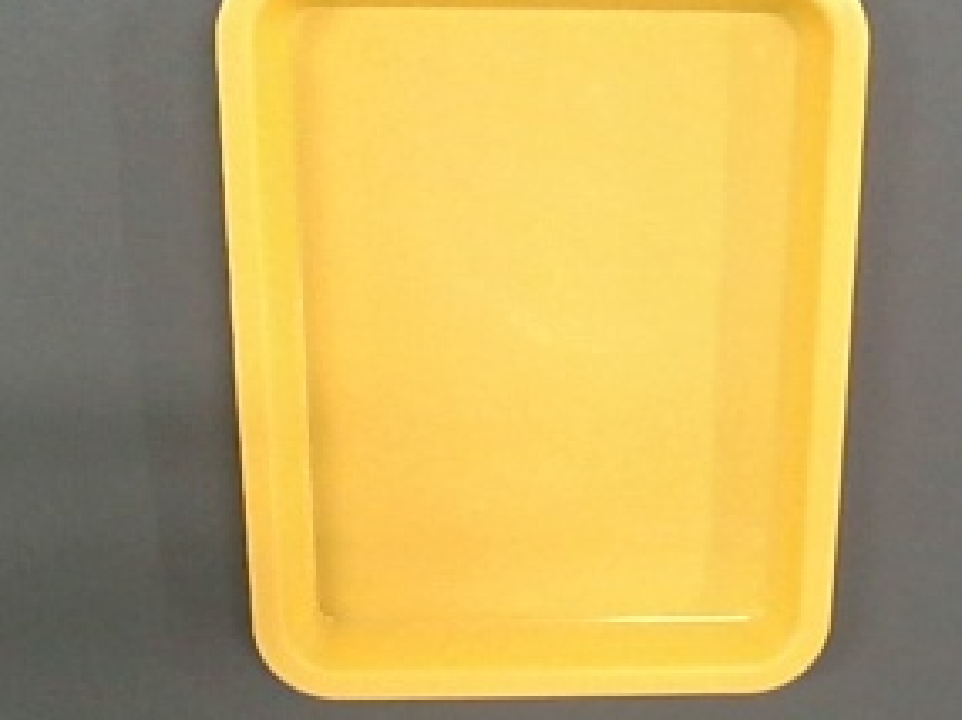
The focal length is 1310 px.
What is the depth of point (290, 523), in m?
0.591
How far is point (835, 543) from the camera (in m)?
0.600
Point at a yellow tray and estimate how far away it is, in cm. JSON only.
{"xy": [546, 186], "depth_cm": 57.3}
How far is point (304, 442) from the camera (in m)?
0.591
